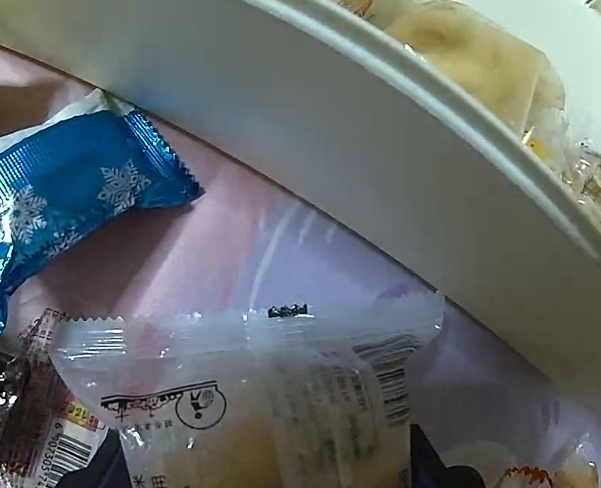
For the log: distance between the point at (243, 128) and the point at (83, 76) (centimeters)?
approx. 5.9 centimeters

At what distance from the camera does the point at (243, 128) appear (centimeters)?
approx. 9.3 centimeters

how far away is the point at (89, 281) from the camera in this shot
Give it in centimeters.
approx. 11.6 centimeters

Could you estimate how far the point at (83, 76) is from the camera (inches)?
approx. 4.3 inches

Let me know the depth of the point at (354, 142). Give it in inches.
approx. 2.8 inches

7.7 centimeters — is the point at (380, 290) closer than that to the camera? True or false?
false

